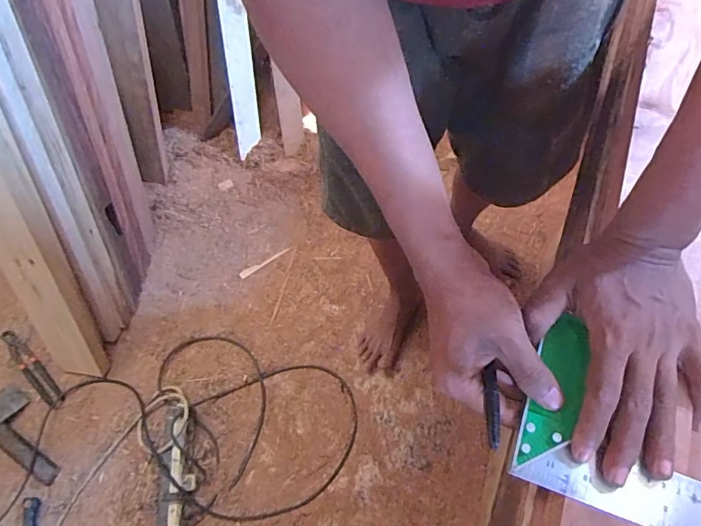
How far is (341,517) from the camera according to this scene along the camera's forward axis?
94.5 centimetres

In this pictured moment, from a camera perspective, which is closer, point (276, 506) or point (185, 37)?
point (276, 506)

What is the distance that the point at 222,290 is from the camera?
3.958ft

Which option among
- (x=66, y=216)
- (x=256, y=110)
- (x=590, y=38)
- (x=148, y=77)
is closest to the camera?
(x=590, y=38)

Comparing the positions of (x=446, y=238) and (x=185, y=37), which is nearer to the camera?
(x=446, y=238)

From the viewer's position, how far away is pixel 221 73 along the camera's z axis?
1352 millimetres

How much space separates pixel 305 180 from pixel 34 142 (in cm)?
62.7

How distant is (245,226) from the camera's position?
4.222 feet

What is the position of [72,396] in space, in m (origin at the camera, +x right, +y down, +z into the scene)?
(-0.649, 0.314, 1.103)

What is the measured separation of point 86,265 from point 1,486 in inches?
20.66

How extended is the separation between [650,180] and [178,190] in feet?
4.043

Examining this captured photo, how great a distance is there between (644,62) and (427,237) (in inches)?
13.93

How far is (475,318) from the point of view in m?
0.303

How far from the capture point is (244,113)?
1310 mm

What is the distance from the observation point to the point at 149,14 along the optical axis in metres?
1.156

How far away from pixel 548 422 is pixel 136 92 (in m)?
1.209

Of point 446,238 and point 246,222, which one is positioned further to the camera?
point 246,222

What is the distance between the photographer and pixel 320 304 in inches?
45.82

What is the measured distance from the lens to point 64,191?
919mm

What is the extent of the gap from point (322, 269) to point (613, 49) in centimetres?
77.2

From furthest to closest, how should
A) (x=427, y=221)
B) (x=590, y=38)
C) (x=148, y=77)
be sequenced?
(x=148, y=77) → (x=590, y=38) → (x=427, y=221)

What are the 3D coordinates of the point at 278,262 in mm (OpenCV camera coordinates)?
(-187, 0, 1227)

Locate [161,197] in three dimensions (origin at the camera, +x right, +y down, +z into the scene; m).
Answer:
(-0.521, -0.177, 1.327)
